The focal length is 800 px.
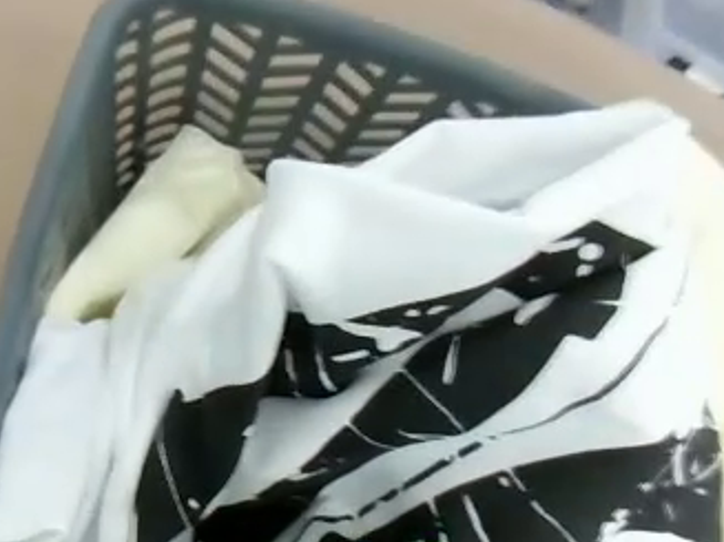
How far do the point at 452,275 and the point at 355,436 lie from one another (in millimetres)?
42

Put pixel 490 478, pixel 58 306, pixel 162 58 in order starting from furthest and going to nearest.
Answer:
1. pixel 162 58
2. pixel 58 306
3. pixel 490 478

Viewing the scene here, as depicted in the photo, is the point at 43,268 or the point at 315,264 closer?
the point at 315,264

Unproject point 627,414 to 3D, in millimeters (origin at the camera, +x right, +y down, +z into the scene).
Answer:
(51, 26, 147)

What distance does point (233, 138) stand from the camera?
0.273 metres

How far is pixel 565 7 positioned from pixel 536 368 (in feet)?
5.228

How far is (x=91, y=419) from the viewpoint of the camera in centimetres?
16.9

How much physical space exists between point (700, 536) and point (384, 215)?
0.107 m

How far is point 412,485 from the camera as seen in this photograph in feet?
0.512

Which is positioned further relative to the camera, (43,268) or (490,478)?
(43,268)

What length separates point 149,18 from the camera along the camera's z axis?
20.4cm

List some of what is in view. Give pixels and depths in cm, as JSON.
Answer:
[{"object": "white garment", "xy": [461, 397], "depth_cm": 14.7}]

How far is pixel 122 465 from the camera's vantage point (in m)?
0.155

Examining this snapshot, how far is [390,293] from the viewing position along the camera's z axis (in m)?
0.132

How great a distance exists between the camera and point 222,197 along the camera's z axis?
9.40 inches

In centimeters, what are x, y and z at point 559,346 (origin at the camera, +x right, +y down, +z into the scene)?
(3.5, 1.3, 14.2)

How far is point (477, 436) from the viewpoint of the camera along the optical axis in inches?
5.90

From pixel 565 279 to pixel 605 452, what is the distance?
0.127ft
